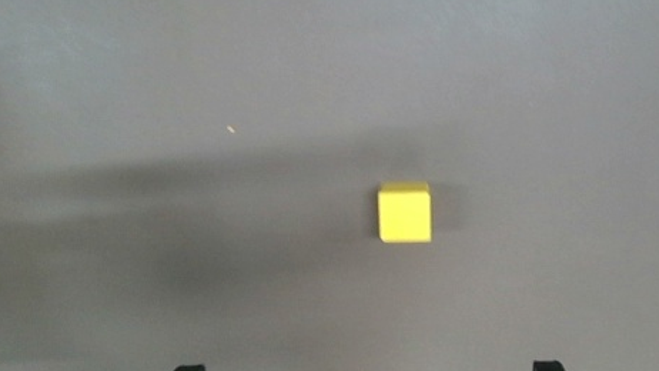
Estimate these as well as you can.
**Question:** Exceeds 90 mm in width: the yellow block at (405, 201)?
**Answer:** Nope

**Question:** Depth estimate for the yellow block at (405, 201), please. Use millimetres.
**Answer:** 542 mm

